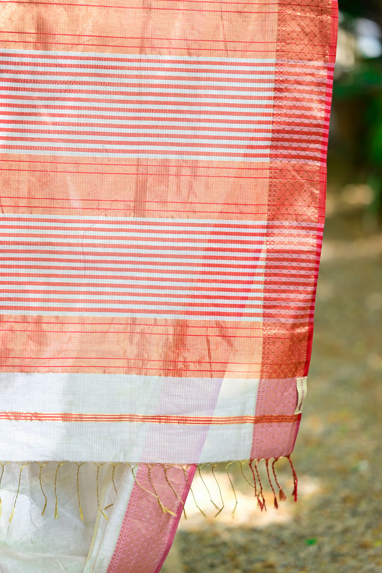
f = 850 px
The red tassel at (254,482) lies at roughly 39.8 in from the camera.
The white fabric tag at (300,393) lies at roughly 41.3 in from the camera.
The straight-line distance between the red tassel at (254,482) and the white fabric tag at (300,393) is 4.9 in.
